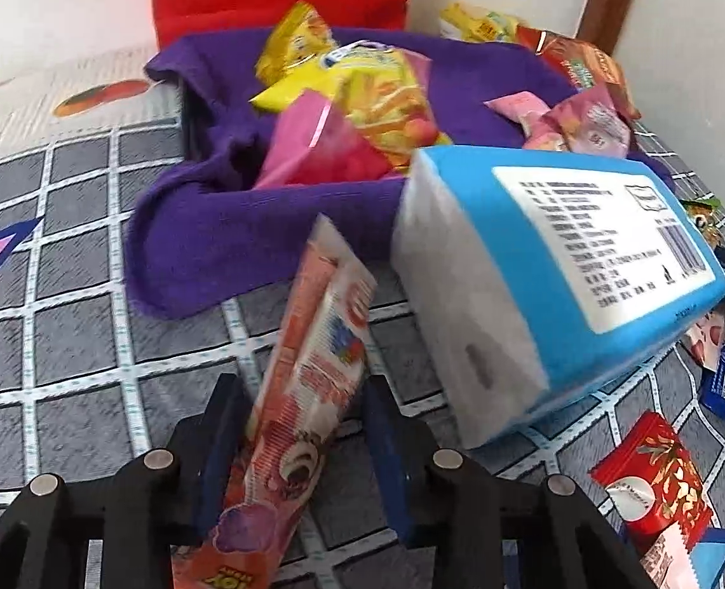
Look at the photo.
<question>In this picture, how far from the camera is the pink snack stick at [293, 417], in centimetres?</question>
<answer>About 8.9 cm.</answer>
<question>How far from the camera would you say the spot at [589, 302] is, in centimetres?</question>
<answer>About 9.3 cm.</answer>
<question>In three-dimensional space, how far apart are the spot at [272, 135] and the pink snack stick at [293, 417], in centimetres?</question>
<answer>About 11.8 cm.</answer>
